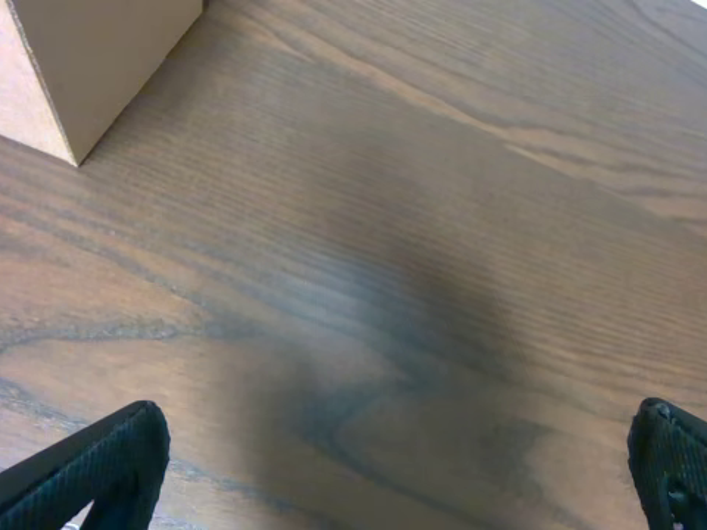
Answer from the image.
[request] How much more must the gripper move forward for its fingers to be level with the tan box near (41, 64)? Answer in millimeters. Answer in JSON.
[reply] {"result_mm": 121}
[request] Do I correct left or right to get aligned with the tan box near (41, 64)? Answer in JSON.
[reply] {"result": "left"}
